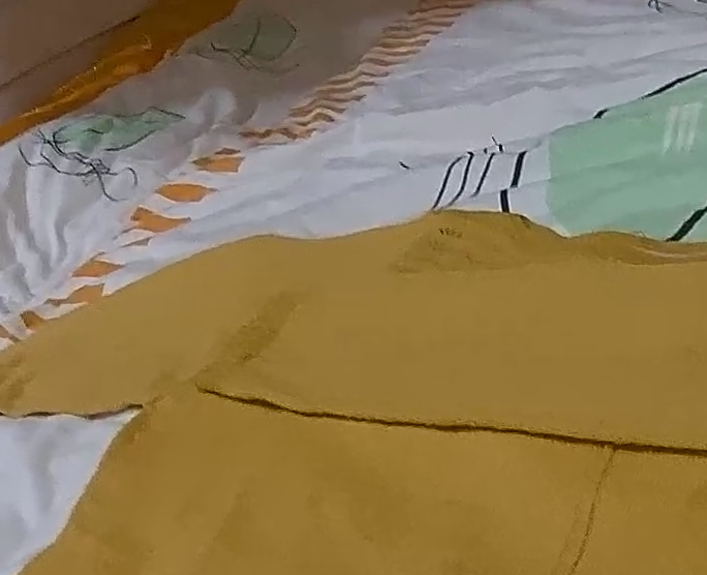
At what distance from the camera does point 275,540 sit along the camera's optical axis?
21.5 centimetres

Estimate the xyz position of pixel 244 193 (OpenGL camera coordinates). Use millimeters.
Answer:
(-78, 67, -542)

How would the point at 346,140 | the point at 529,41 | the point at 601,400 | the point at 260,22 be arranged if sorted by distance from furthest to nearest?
the point at 260,22 → the point at 529,41 → the point at 346,140 → the point at 601,400

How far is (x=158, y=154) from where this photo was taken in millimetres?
698

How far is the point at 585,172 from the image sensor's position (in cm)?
38.5

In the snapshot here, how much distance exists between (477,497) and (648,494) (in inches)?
1.85

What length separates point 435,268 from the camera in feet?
1.104

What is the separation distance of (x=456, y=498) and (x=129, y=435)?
153 mm

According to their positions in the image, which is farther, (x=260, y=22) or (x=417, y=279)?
(x=260, y=22)

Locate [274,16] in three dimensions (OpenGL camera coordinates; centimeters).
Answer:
(-11.4, 35.4, -96.3)

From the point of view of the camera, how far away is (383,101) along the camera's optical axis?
2.141 feet

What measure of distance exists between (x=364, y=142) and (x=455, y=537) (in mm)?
389

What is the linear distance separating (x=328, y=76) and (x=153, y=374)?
0.538 meters

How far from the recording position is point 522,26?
738 mm

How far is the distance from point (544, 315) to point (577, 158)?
0.167 m

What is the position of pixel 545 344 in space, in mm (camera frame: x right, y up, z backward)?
(62, -18, -245)

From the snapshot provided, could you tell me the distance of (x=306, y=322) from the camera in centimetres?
32.4

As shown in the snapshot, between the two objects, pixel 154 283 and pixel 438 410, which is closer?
pixel 438 410

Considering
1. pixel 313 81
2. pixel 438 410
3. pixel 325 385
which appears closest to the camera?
pixel 438 410

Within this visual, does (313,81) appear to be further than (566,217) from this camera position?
Yes

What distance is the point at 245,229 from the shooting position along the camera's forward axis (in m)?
0.483

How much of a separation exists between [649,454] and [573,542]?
0.111 feet

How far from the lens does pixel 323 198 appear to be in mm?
483
